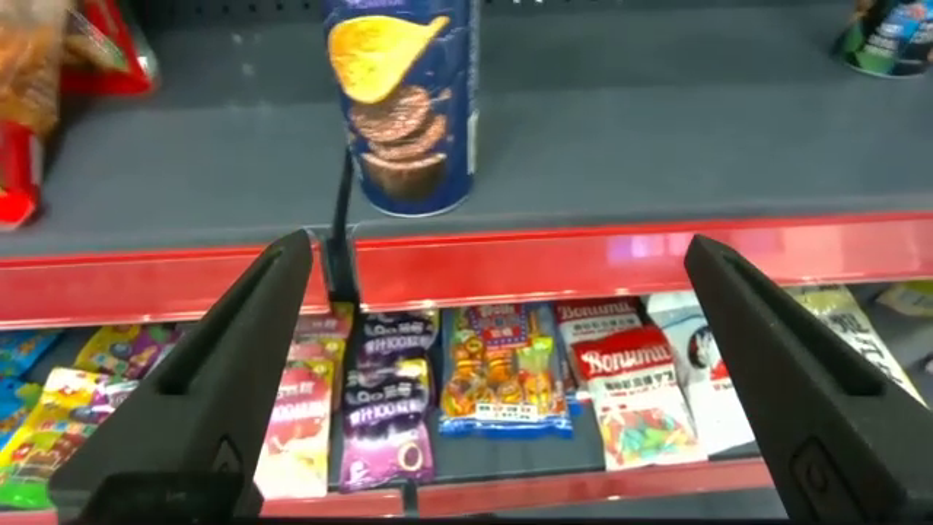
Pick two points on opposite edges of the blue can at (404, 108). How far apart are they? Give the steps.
Real size ~ 6.3 cm
Edge pixels: (343, 108), (475, 108)
Size in pixels = 475 - 343 = 132 px
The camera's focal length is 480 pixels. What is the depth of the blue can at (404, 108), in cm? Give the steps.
Distance from the camera = focal length * real size / size in pixels = 480 * 6.3 / 132 = 22.9 cm
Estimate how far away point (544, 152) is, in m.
0.296
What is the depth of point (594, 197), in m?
0.265
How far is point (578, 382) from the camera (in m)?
0.627
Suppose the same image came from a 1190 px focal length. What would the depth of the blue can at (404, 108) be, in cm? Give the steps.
Distance from the camera = focal length * real size / size in pixels = 1190 * 6.3 / 132 = 56.8 cm
